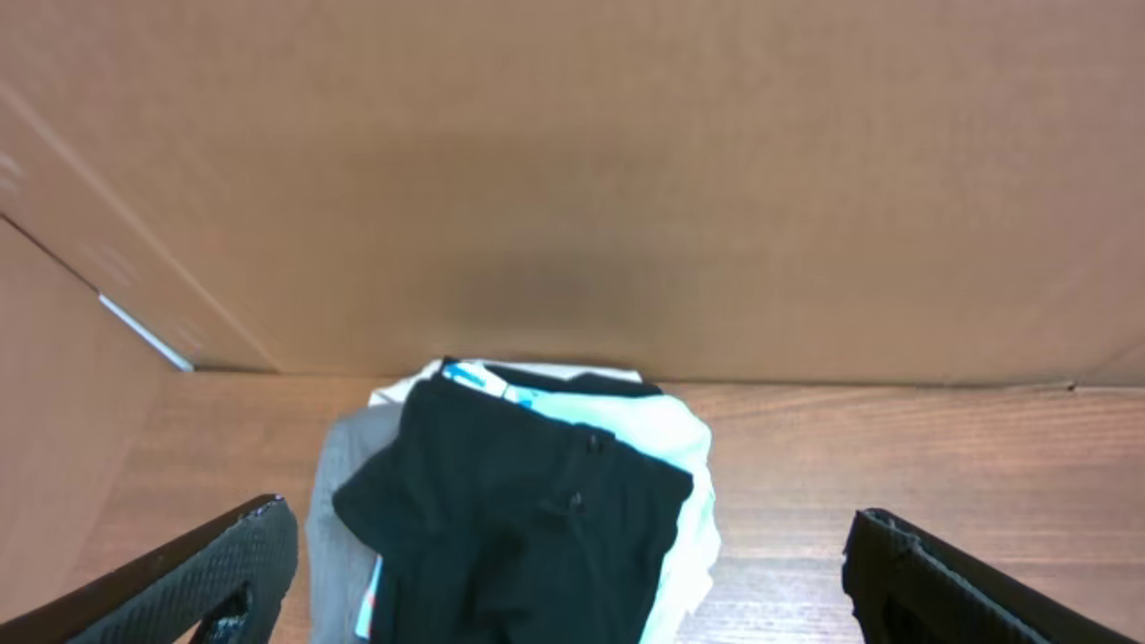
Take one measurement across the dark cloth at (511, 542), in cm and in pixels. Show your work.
Actual size ≈ 20.8 cm
Edge pixels: (343, 486), (654, 590)
Size in the image = √((654 − 343)² + (590 − 486)²) = 328 px
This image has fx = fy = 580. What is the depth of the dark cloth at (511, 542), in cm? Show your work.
Depth = focal length × actual size / size in the image = 580 × 20.8 / 328 = 36.8 cm
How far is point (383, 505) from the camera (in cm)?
36.4
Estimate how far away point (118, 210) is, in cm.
39.5
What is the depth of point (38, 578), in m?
0.48
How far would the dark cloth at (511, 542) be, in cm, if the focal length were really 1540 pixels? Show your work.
Depth = focal length × actual size / size in the image = 1540 × 20.8 / 328 = 97.7 cm
